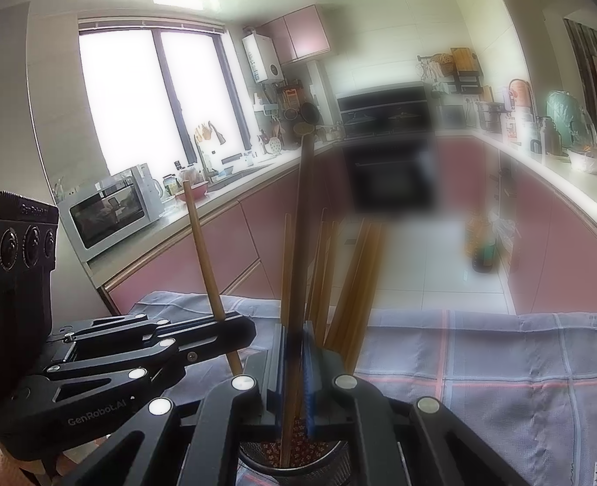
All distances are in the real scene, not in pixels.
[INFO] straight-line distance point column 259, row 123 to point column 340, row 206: 106 cm
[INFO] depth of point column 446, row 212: 207 cm
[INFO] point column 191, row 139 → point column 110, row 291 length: 146 cm
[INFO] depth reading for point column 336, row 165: 234 cm
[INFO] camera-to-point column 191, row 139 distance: 176 cm
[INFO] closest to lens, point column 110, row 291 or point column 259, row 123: point column 110, row 291
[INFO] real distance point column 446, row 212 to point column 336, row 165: 107 cm
